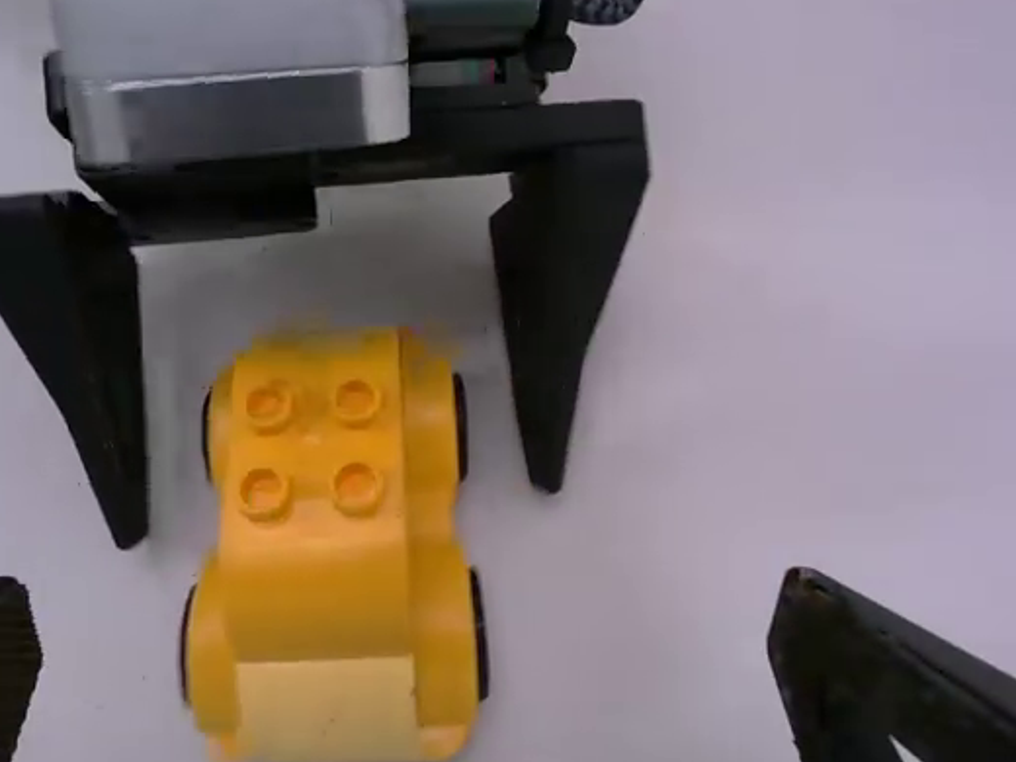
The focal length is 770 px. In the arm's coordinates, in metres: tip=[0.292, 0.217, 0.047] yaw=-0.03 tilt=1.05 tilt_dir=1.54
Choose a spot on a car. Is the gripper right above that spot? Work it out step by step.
Car: at (327, 581)
Where the gripper would land: (403, 687)
Error right in the picture ≈ -0.012 m
Error up in the picture ≈ 0.014 m
Picture right, in the arm's axes = (cos(yaw), sin(yaw)) = (cos(-0.03), sin(-0.03)) = (1.000, -0.030)
Picture up, in the arm's axes = (-sin(yaw), cos(yaw)) = (0.030, 1.000)
Move = error right * picture right + error up * picture up = -0.012 * (1.000, -0.030) + 0.014 * (0.030, 1.000) = (-0.012, 0.014) m
Target = tip + move = (0.292, 0.217) + (-0.012, 0.014) = (0.280, 0.231) m
Length of the move = sqrt((-0.012)^2 + 0.014^2) = 0.018 m
Lined up (within 0.02 m)? 0.018 < 0.02, so yes
